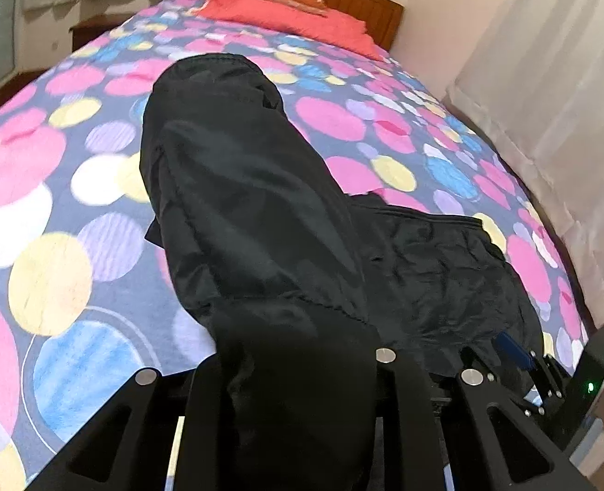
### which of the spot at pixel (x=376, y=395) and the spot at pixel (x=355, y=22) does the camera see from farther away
The spot at pixel (x=355, y=22).

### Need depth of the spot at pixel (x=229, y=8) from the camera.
95 centimetres.

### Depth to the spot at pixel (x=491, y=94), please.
79 centimetres.

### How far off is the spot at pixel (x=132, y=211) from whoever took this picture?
26 centimetres.

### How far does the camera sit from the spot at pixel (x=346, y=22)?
115 centimetres.

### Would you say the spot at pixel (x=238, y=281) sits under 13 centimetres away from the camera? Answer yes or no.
Yes.

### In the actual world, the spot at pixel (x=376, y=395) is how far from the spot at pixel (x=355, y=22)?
174 centimetres.

